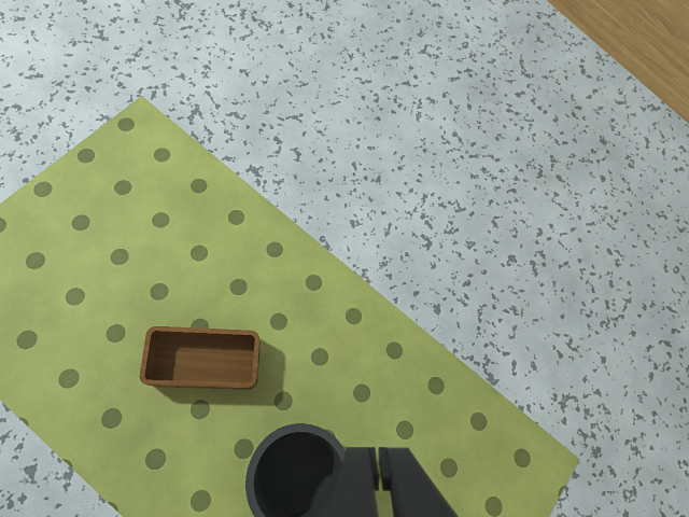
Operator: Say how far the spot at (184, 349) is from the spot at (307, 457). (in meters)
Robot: 0.114
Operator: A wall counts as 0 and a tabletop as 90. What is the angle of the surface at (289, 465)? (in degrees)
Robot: 90
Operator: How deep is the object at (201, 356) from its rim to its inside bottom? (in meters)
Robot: 0.020
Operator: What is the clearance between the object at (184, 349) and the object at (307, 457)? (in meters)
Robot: 0.032
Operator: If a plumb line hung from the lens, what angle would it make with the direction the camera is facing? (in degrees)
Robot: 20
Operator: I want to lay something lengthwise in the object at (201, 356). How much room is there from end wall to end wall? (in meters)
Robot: 0.069
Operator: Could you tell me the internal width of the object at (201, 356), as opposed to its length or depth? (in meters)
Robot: 0.032
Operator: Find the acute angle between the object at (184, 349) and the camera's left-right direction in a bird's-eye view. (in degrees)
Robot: 1
